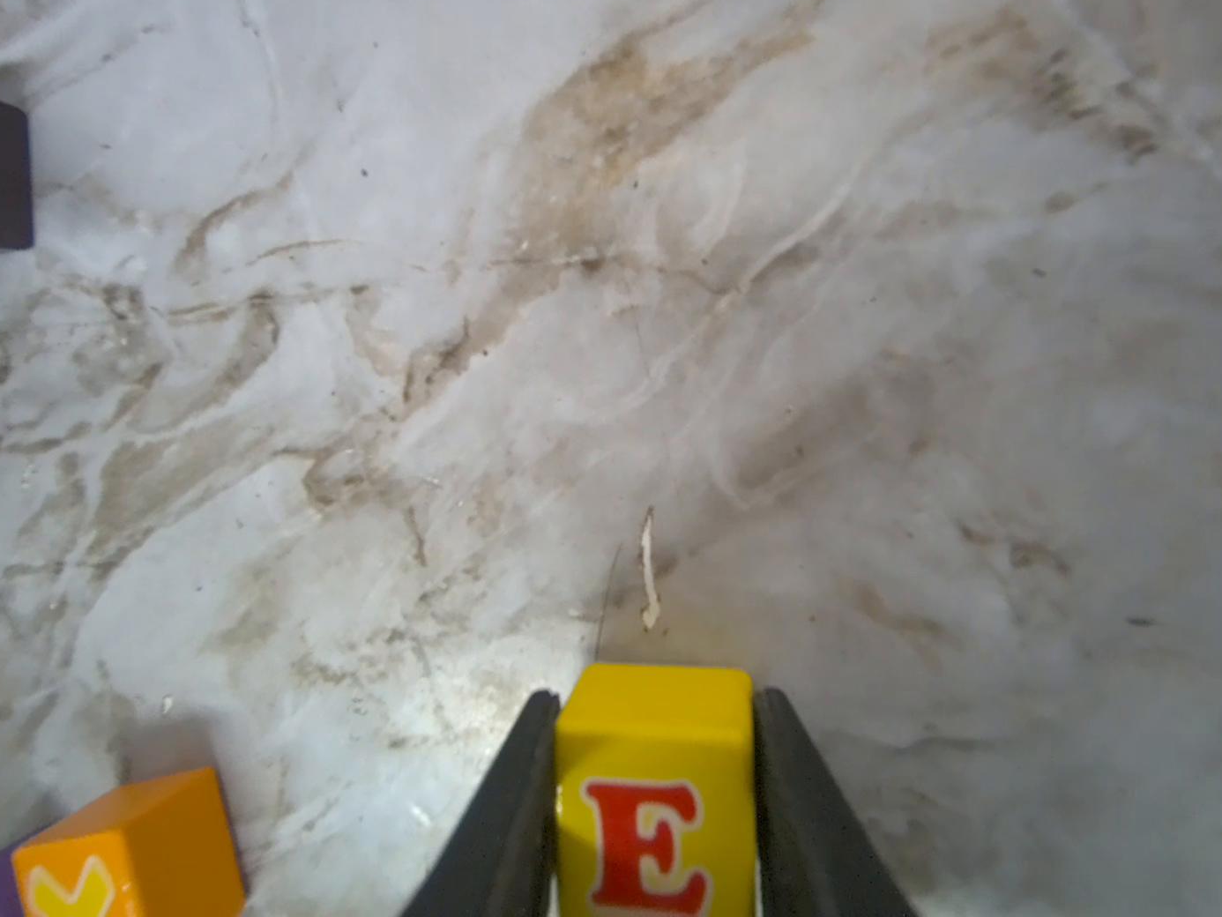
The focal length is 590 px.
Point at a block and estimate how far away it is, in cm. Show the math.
Location: (655, 727)
Opposite edges: (557, 790), (753, 790)
Size in the image = 753 - 557 = 196 px
True size ~ 2.6 cm
Distance = focal length * true size / size in the image = 590 * 2.6 / 196 = 7.8 cm
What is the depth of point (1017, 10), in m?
0.089
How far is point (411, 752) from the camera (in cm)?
11.3
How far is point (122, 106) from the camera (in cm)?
12.6
